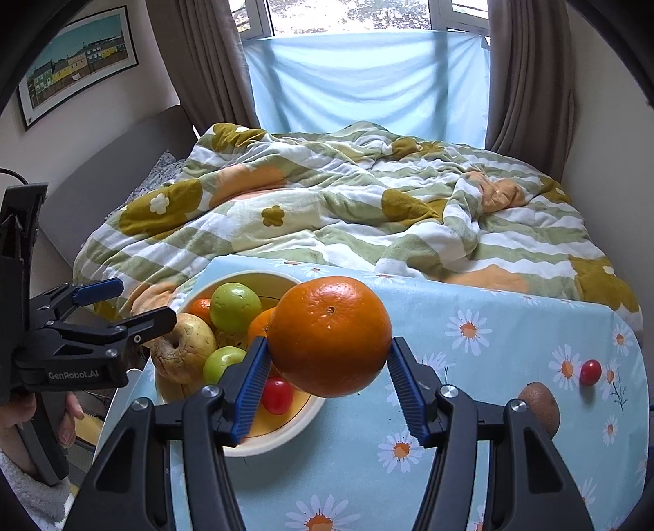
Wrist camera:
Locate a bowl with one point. (286,429)
